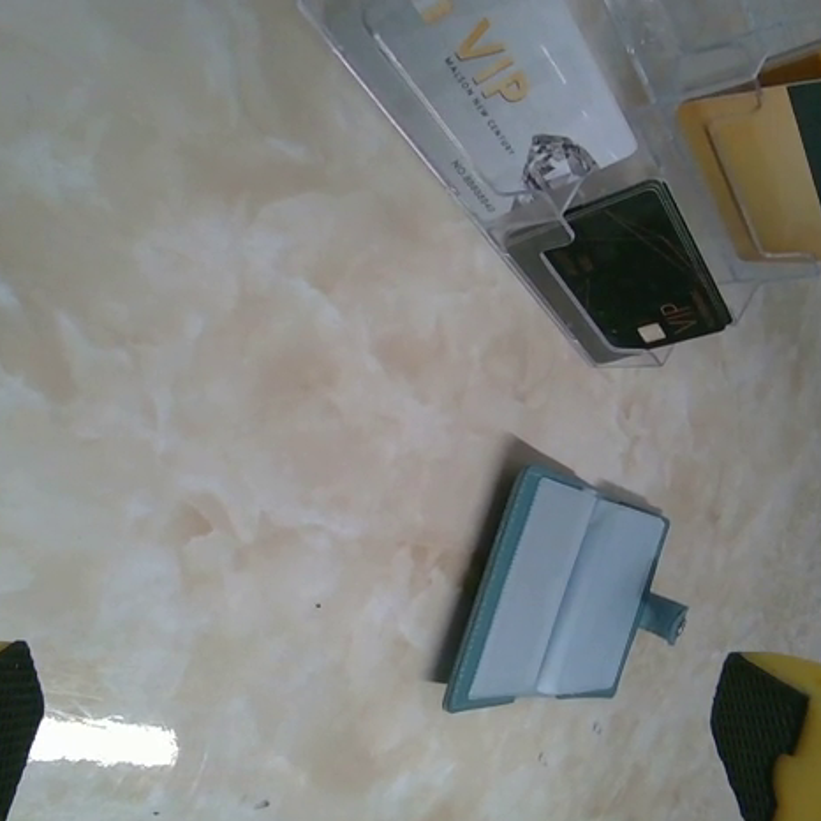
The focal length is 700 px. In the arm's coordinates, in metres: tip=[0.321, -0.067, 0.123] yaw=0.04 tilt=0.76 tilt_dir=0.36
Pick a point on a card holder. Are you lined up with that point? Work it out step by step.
Card holder: at (568, 591)
Spot straight below the gripper: (80, 487)
Gap right in the picture ≈ 0.211 m
Gap up in the picture ≈ -0.094 m
Picture right, in the arm's axes = (cos(yaw), sin(yaw)) = (cos(0.04), sin(0.04)) = (0.999, 0.040)
Picture up, in the arm's axes = (-sin(yaw), cos(yaw)) = (-0.040, 0.999)
Move = gap right * picture right + gap up * picture up = 0.211 * (0.999, 0.040) + (-0.094) * (-0.040, 0.999) = (0.215, -0.085) m
Target = tip + move = (0.321, -0.067) + (0.215, -0.085) = (0.536, -0.152) m
Length of the move = sqrt(0.215^2 + (-0.085)^2) = 0.231 m
Lined up (within 0.02 m)? 0.231 >= 0.02, so no
